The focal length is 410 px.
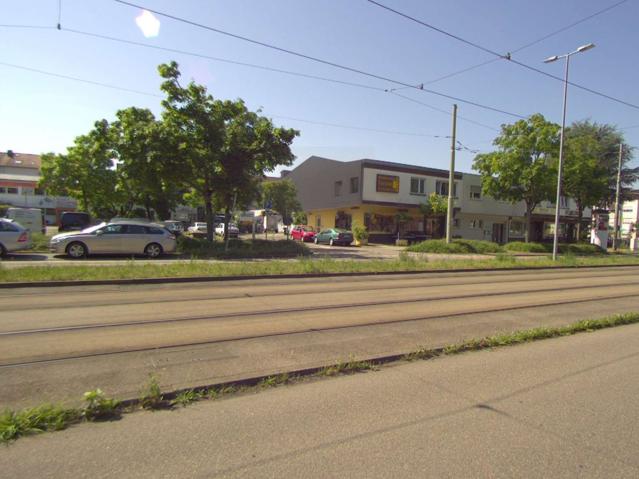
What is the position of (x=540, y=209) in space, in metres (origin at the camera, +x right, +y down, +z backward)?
(25.74, -3.40, -46.64)

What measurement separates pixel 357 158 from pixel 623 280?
23.3m

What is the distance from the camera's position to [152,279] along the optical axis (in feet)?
32.7

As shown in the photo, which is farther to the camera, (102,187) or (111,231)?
(102,187)

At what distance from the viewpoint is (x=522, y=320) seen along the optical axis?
6949 mm

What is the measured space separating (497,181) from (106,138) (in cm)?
2777

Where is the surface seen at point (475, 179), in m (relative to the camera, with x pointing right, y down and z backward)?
(15.86, -5.86, -40.84)

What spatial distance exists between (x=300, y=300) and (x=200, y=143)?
61.0 feet

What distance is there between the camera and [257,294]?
28.5 ft

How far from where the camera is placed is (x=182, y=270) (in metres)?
10.6

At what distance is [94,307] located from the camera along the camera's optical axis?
6960 millimetres

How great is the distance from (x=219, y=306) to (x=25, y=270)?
541 cm

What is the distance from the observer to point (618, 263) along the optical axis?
64.1 feet

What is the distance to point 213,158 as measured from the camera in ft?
75.2

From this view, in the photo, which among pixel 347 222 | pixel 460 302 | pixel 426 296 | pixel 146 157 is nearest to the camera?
pixel 460 302

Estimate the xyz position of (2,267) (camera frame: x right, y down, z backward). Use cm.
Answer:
(-721, 61, -938)

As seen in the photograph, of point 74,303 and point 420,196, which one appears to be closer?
point 74,303

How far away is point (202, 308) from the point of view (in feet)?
23.3

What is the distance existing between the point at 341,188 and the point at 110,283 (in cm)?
2847

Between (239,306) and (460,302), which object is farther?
(460,302)

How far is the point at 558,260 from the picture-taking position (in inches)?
739

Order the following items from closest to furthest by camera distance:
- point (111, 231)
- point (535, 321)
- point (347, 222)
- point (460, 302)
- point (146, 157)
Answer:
point (535, 321) < point (460, 302) < point (111, 231) < point (146, 157) < point (347, 222)

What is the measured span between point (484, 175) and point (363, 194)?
12.1m
